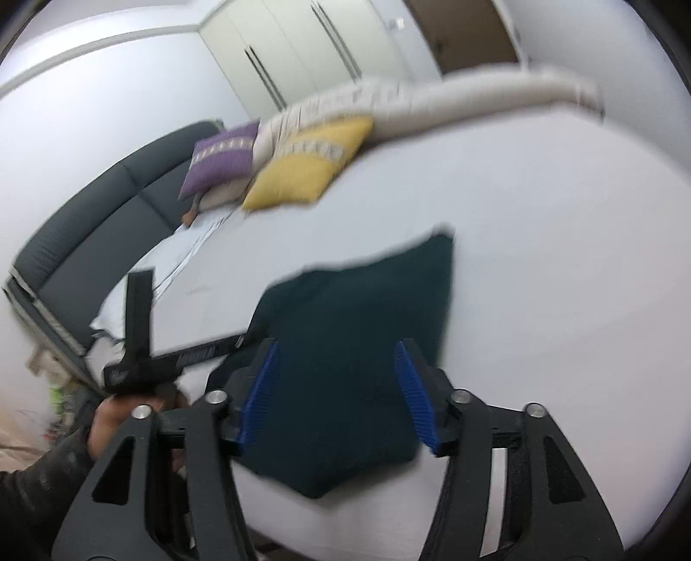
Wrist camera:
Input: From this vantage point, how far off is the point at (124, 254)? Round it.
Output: About 107cm.
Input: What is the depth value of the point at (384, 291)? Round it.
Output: About 32cm.
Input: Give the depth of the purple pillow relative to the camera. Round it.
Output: About 110cm.
